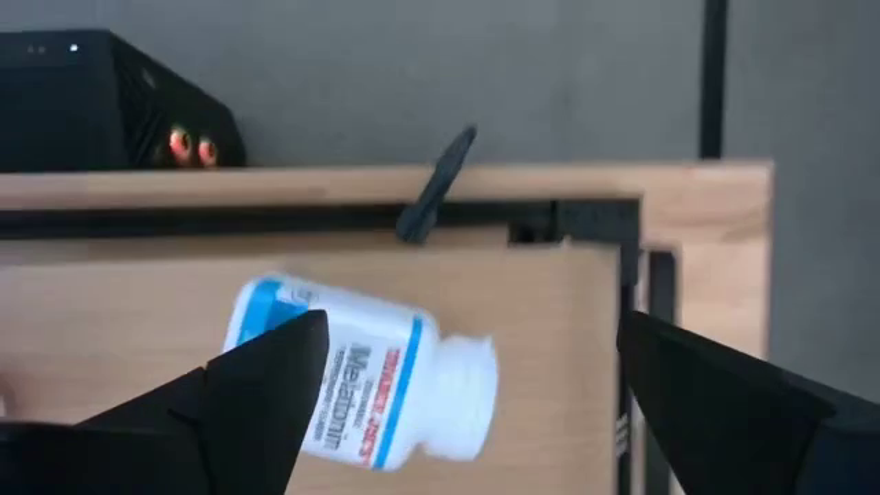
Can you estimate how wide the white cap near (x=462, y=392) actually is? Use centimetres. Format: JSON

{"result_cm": 2.1}

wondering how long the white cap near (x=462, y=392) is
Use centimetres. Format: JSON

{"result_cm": 4.1}

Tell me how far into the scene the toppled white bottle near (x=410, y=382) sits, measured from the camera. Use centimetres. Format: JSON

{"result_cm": 13.3}

